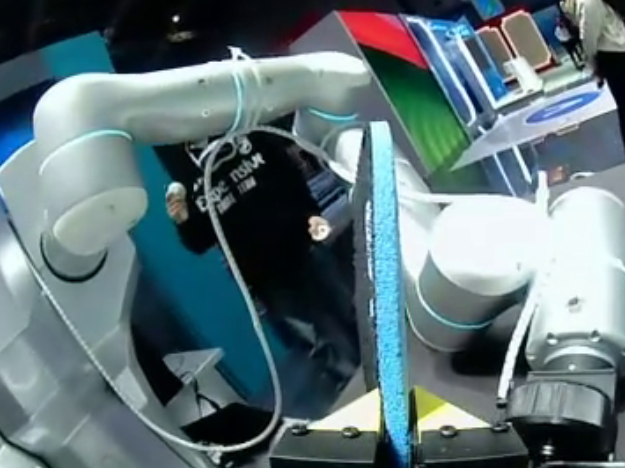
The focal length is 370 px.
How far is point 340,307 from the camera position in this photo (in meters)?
1.683

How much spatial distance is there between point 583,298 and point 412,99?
5649mm

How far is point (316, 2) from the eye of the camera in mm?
6212

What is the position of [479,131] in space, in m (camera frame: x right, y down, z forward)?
(2.852, -1.865, 5.909)

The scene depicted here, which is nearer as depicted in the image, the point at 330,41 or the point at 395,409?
the point at 395,409

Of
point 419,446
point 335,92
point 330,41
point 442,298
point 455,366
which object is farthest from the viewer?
point 330,41

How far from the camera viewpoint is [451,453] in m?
0.070

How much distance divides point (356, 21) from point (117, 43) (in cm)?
386.6

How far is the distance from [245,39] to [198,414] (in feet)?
21.167

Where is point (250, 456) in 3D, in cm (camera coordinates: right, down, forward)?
(-19.9, 59.5, 88.5)

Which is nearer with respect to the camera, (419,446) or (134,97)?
(419,446)

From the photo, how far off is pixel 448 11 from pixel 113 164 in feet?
26.901

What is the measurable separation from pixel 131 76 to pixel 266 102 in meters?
0.191

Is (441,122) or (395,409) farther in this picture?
(441,122)

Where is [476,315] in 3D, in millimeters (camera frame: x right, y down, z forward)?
(153, 78, 323)

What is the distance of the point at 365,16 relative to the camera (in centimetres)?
520.0

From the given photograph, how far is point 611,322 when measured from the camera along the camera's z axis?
199 millimetres

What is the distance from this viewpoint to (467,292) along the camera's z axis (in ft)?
0.980

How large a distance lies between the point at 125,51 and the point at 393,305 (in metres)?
6.574

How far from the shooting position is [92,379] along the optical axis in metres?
0.567

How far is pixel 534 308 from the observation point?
26.7 cm

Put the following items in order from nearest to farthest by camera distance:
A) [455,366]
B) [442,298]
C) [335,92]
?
[442,298] → [455,366] → [335,92]

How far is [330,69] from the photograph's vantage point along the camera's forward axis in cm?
52.6
